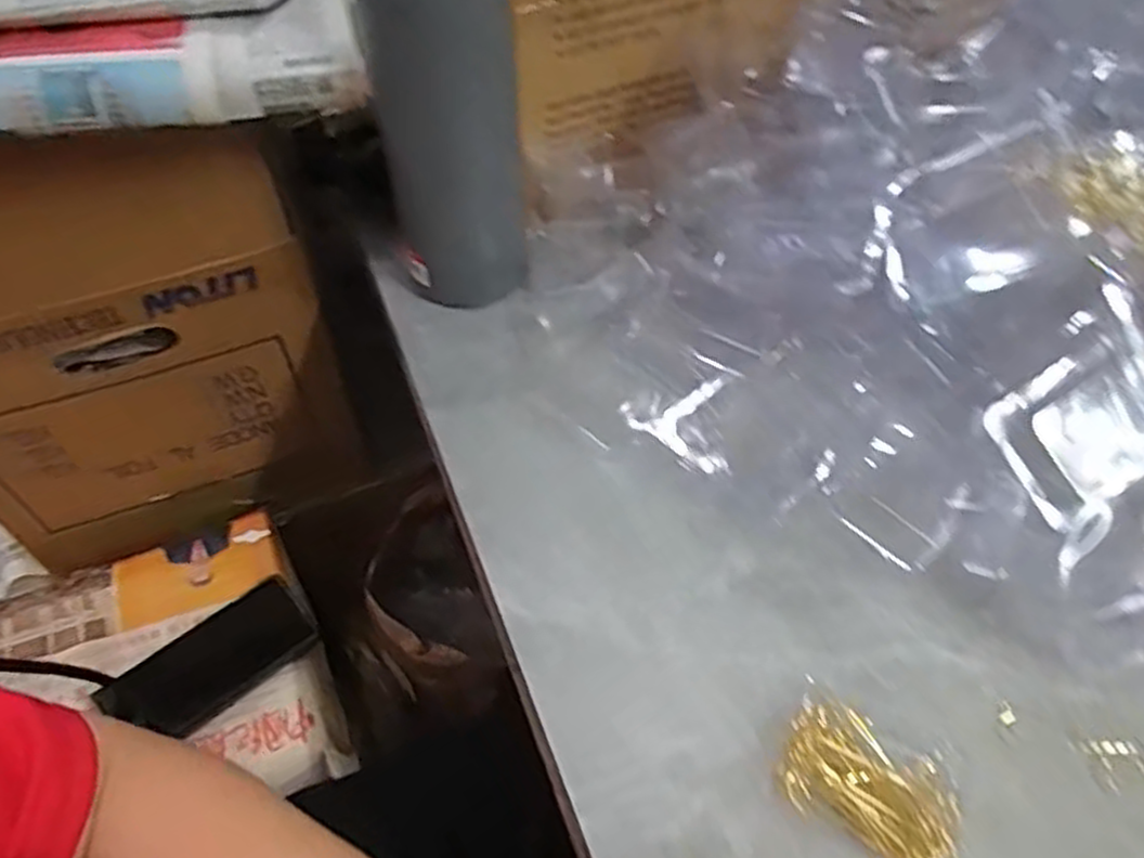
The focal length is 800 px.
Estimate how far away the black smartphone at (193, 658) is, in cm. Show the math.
Edges: (99, 710), (287, 586)
Actual span across the view ≈ 18.4 cm
Span in pixels = √((287 - 99)² + (710 - 586)²) = 225 px
Distance from the camera = focal length · actual span / span in pixels = 800 · 18.4 / 225 = 65.4 cm
